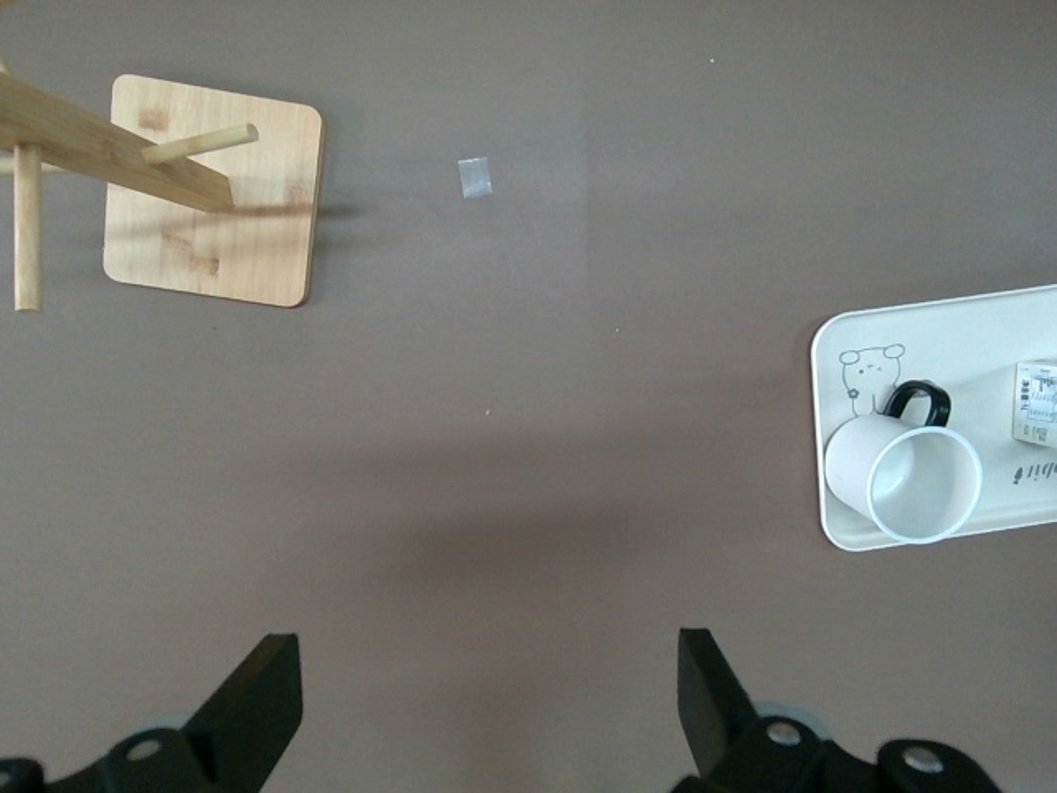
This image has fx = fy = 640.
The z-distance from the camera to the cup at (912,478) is 0.578 metres.
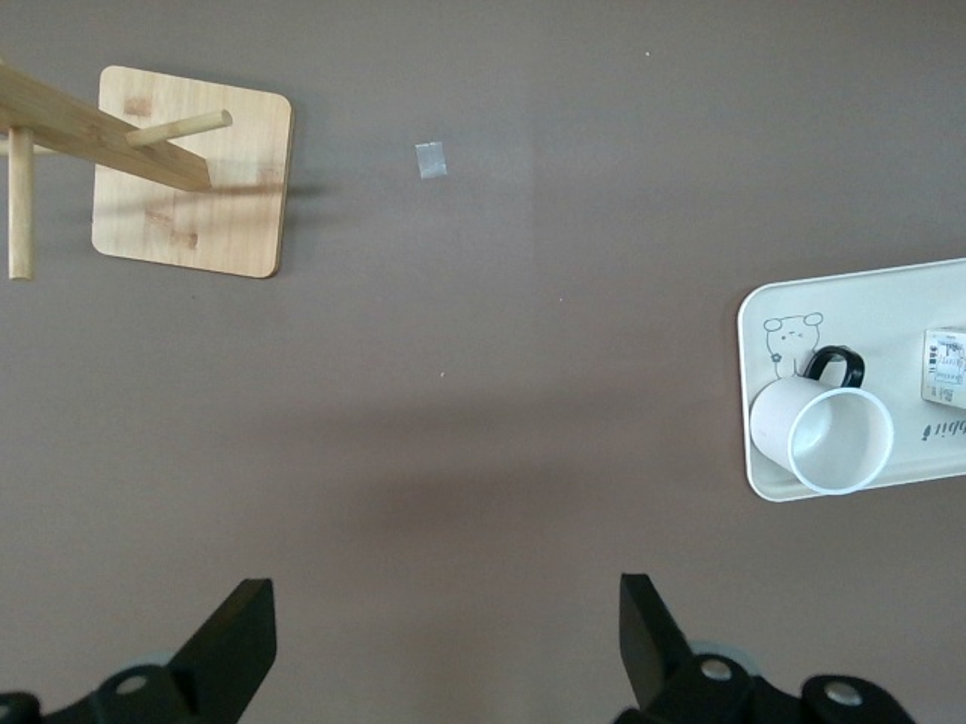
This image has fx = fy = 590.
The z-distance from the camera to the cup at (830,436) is 0.576 metres.
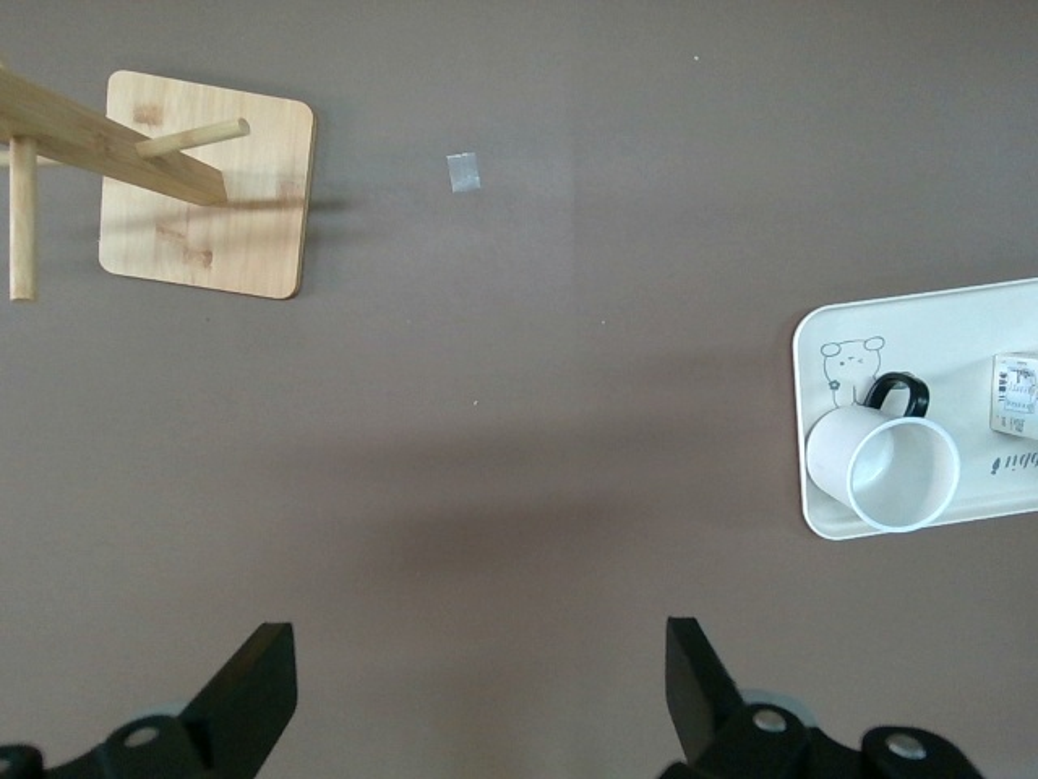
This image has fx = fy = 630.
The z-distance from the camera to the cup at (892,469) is 0.576 metres.
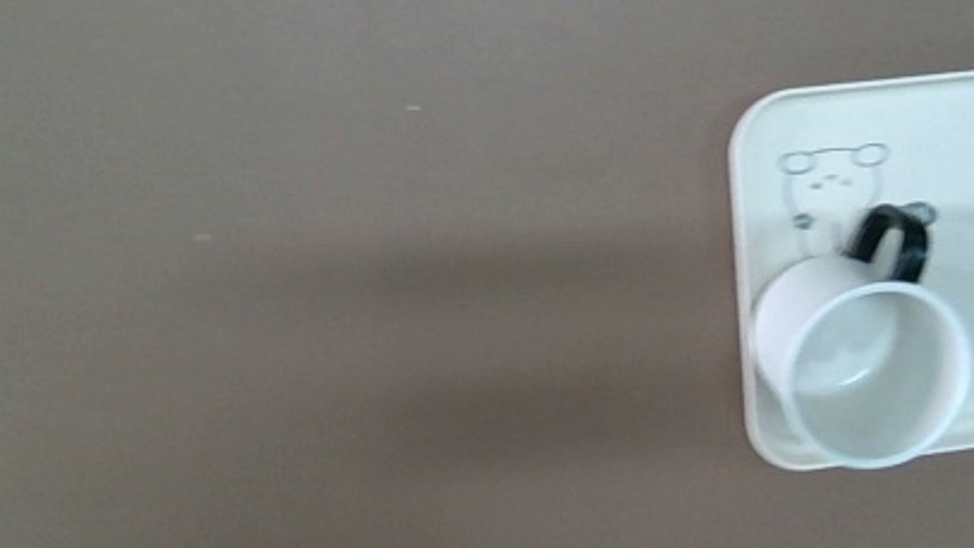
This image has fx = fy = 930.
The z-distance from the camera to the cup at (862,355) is 0.535 metres.
